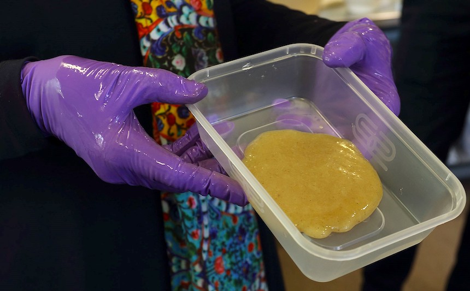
Estimate depth: the yellow dough-like substance located at x=315, y=179.
Answer: approximately 43.7 cm
What's the distance to the glossy purple glove located at x=117, y=128 from the camera position?
Answer: approximately 40.6 cm
Need depth of the spot at x=135, y=224 from the camera.
Answer: approximately 46.2 cm
how far away is the spot at x=5, y=197 from the camera in this shot
Answer: approximately 41.8 cm
What's the depth of the spot at x=293, y=33 in this frame?
Answer: approximately 50.9 cm
